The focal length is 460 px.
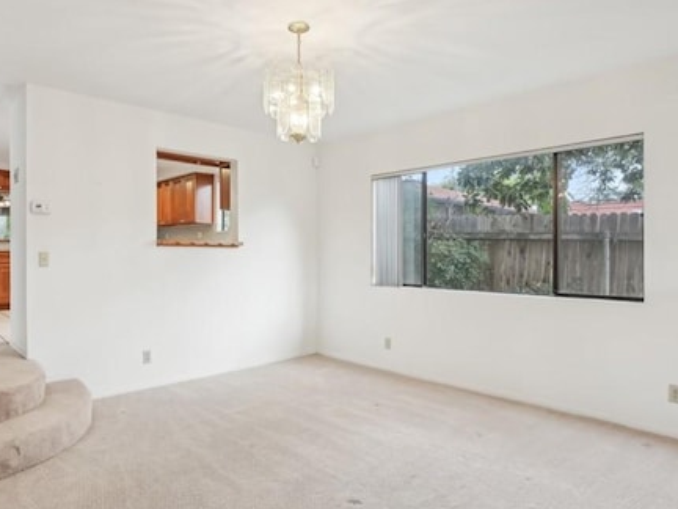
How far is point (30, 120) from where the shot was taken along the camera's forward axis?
3490mm

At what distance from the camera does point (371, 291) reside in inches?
207

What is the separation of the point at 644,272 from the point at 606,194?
0.67m

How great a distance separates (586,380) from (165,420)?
3.27m

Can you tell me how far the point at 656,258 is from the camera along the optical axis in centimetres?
344

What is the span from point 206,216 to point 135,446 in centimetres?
374

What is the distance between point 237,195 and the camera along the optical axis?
16.4 feet

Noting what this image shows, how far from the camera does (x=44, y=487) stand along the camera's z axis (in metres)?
2.40

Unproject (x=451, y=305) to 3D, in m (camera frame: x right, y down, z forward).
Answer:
(1.07, 0.49, 4.59)

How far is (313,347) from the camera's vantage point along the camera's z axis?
19.1 feet

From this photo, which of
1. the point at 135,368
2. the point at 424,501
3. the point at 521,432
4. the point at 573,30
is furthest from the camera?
the point at 135,368

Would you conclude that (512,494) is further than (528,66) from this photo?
No

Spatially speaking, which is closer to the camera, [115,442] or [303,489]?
[303,489]

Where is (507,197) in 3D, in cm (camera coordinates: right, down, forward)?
(152, -53, 436)

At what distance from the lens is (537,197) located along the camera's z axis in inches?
164

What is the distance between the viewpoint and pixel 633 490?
263 centimetres

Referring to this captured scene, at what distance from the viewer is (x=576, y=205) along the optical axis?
3.94 meters

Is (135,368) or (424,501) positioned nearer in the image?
(424,501)

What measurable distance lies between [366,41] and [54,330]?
326cm

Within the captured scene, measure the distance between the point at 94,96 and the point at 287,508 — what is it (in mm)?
3556

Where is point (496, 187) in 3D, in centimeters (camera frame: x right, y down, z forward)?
(145, -62, 442)

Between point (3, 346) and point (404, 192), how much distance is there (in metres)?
4.19

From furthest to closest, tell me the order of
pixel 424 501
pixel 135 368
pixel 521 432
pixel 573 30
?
1. pixel 135 368
2. pixel 521 432
3. pixel 573 30
4. pixel 424 501
